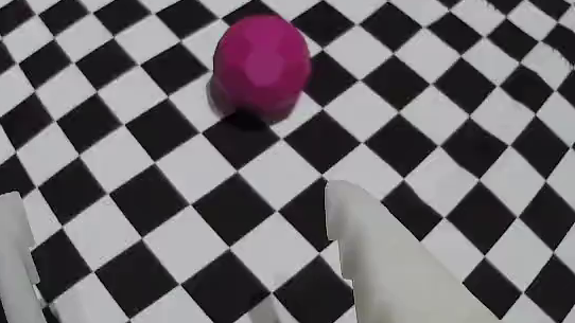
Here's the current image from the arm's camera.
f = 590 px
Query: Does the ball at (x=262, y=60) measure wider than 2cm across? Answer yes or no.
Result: yes
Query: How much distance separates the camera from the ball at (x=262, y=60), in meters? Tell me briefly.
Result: From where the picture was taken, the ball at (x=262, y=60) is about 0.188m away.
